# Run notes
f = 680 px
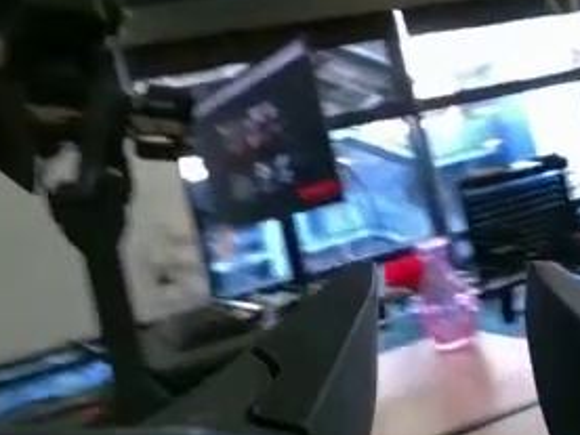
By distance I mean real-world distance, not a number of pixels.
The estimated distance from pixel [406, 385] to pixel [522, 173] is seven feet.
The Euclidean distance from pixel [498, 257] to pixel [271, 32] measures six feet.
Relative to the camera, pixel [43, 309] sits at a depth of eleven feet.
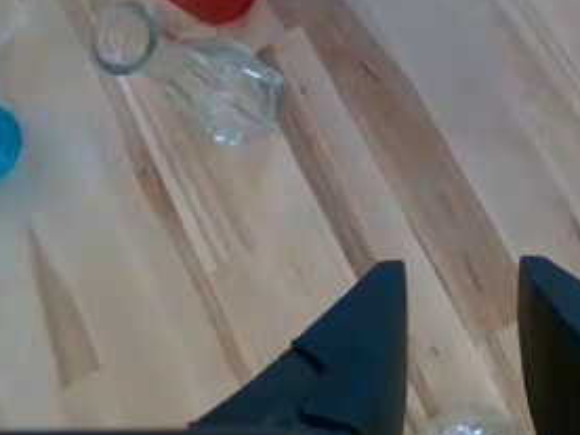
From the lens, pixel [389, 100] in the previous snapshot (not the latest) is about twelve feet away.
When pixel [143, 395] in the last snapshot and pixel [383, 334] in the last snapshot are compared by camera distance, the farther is pixel [143, 395] in the last snapshot.
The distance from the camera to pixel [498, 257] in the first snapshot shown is eight feet.
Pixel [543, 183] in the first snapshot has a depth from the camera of eight feet.
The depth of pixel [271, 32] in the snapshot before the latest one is thirteen feet.
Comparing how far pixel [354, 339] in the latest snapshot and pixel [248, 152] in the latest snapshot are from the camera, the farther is pixel [248, 152] in the latest snapshot.
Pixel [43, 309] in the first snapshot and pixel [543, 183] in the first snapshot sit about eight feet from each other.
